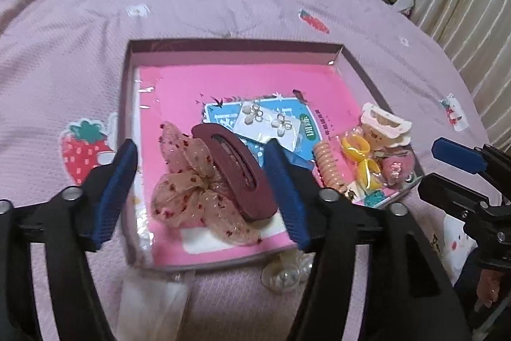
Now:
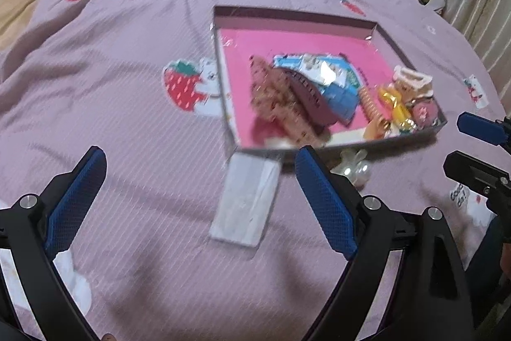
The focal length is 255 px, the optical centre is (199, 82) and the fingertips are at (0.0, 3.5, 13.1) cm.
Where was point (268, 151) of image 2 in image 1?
[172, 271]
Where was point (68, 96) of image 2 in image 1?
out of view
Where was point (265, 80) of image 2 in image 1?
[179, 160]
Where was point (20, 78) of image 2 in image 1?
out of view
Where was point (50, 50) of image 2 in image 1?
out of view
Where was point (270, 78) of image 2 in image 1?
[186, 157]
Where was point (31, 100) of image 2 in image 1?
out of view
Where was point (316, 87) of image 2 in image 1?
[254, 153]
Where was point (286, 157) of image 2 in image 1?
[197, 274]
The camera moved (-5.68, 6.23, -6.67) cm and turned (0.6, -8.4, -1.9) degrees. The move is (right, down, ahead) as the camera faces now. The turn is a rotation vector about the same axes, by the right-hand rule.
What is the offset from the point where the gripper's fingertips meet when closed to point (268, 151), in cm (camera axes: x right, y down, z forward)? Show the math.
Same point in image 1: (172, 271)
Lens distortion: too large to triangulate
Depth by eye ≈ 19.3 cm
Right of the camera ≈ 5.5 cm
Down from the camera ≈ 5.5 cm
Offset = (right, down, depth) - fingertips = (5.5, 5.5, 19.3) - (0.0, 3.5, 13.1) = (5.5, 2.0, 6.2) cm
If I closed now, would that point be between the fingertips? no
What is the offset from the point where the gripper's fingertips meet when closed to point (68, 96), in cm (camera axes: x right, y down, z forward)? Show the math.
Same point in image 1: out of view, so can't triangulate
Depth by eye ≈ 26.8 cm
Right of the camera ≈ -15.2 cm
Down from the camera ≈ 1.6 cm
Offset = (right, down, depth) - fingertips = (-15.2, 1.6, 26.8) - (0.0, 3.5, 13.1) = (-15.2, -1.9, 13.7) cm
If I closed now, would that point be between the fingertips? no
